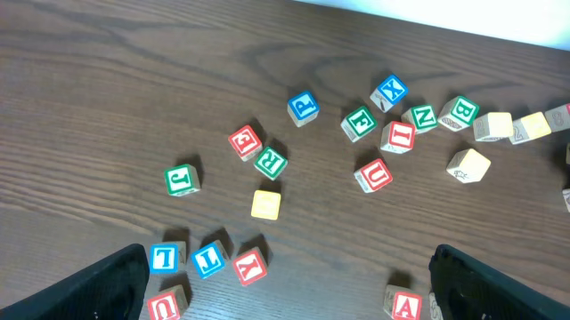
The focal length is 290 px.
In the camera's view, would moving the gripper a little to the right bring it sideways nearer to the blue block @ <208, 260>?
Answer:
no
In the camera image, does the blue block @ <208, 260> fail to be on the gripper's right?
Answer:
yes
